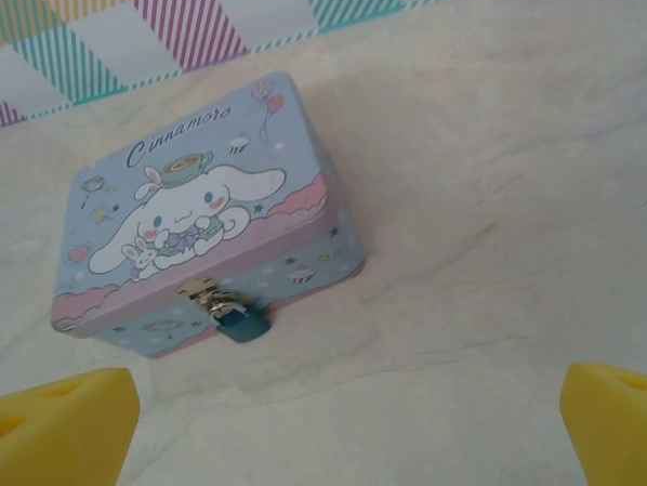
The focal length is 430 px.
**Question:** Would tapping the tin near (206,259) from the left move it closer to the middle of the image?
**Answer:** yes

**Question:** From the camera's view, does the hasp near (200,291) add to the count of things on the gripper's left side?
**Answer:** yes

